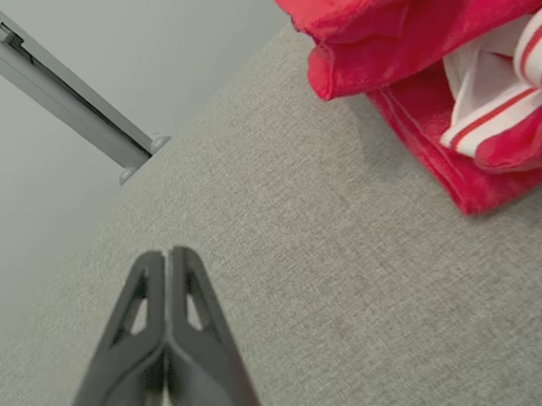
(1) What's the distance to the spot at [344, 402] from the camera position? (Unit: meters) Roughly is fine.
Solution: 0.20 m
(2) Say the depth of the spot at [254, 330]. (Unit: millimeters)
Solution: 246 mm
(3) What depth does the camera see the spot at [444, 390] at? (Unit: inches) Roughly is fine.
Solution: 7 in
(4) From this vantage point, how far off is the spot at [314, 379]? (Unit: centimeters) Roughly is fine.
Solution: 21 cm
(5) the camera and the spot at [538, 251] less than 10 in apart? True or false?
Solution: True
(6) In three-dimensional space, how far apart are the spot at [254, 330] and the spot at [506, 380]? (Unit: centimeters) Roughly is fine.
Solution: 11 cm
